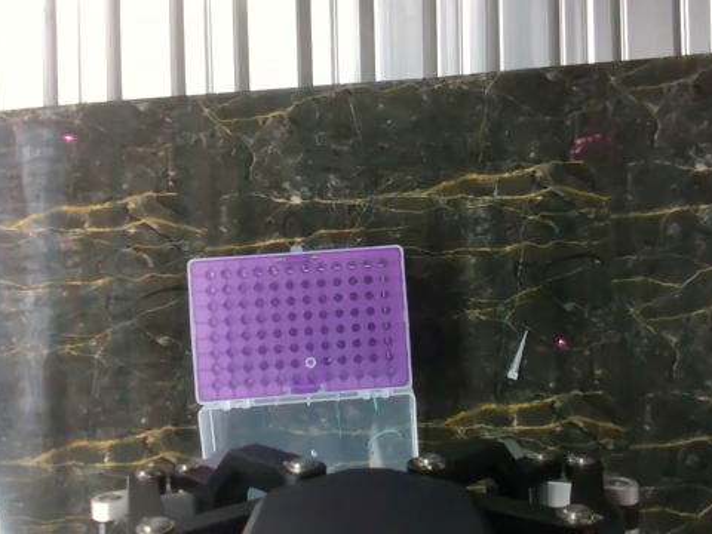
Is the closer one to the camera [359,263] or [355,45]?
[359,263]

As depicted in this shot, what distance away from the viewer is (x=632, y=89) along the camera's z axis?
1.384ft

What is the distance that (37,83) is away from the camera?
0.429 metres

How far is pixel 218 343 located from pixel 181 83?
16.9 centimetres

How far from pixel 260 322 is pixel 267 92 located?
14.8cm

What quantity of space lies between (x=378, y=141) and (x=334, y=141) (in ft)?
0.093

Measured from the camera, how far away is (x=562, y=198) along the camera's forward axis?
1.388ft

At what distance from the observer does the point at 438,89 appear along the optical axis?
0.424 m

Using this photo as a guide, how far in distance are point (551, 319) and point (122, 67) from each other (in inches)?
12.39

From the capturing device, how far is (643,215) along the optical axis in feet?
1.387

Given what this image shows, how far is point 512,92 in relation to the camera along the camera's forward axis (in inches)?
16.66

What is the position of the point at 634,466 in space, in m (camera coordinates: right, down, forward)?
(0.177, 0.127, 0.425)

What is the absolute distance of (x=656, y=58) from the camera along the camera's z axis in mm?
422

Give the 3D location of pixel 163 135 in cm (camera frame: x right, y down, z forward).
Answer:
(-12.1, -8.3, 42.6)

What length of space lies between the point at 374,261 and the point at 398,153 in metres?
0.084

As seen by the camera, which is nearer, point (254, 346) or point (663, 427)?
point (254, 346)

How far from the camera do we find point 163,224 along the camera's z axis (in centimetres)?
42.7

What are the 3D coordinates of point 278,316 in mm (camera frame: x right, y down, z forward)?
(-44, 28, 383)

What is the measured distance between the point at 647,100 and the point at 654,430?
0.211 meters

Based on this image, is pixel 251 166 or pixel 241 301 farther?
pixel 251 166

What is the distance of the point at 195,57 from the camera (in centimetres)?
42.8
